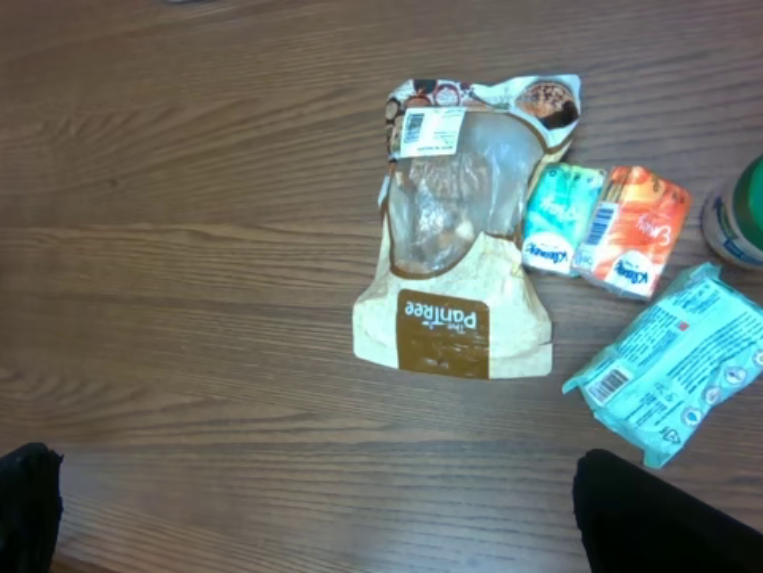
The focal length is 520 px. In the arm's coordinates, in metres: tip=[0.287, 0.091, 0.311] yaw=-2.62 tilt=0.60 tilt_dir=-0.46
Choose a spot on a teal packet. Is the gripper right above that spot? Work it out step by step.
Teal packet: pixel (700, 344)
Going straight down, the gripper lands at: (474, 357)
Gap right in the image ≈ 0.137 m
Gap up in the image ≈ 0.012 m
Image right, in the arm's axes = (cos(yaw), sin(yaw)) = (cos(-2.62), sin(-2.62)) = (-0.867, -0.498)
Image up, in the arm's axes = (-sin(yaw), cos(yaw)) = (0.498, -0.867)
Move = gap right · image right + gap up · image up = 0.137 · (-0.867, -0.498) + 0.012 · (0.498, -0.867) = (-0.113, -0.079) m
New position = tip + move = (0.287, 0.091) + (-0.113, -0.079) = (0.174, 0.012) m
Length of the move = √((-0.113)² + (-0.079)²) = 0.138 m
Lined up (within 0.02 m)? 0.138 ≥ 0.02, so no
